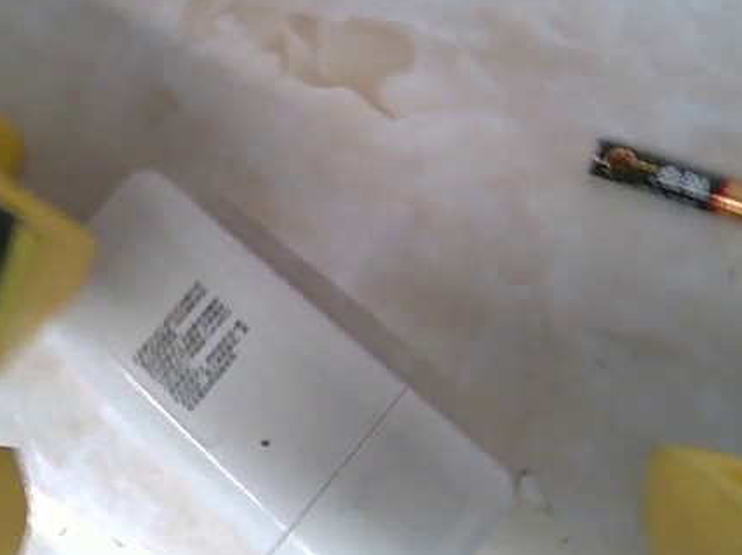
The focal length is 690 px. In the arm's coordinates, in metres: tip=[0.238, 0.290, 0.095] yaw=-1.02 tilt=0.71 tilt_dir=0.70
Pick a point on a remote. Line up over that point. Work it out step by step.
Remote: at (298, 444)
Spot straight below the gripper: (372, 445)
Offset right in the picture ≈ -0.017 m
Offset up in the picture ≈ 0.000 m
Picture right, in the arm's axes = (cos(yaw), sin(yaw)) = (cos(-1.02), sin(-1.02)) = (0.523, -0.852)
Picture up, in the arm's axes = (-sin(yaw), cos(yaw)) = (0.852, 0.523)
Move = offset right * picture right + offset up * picture up = -0.017 * (0.523, -0.852) + 0.000 * (0.852, 0.523) = (-0.009, 0.014) m
Goal = tip + move = (0.238, 0.290) + (-0.009, 0.014) = (0.229, 0.304) m
Length of the move = sqrt((-0.009)^2 + 0.014^2) = 0.017 m
Lined up already (within 0.02 m)? 0.017 < 0.02, so yes
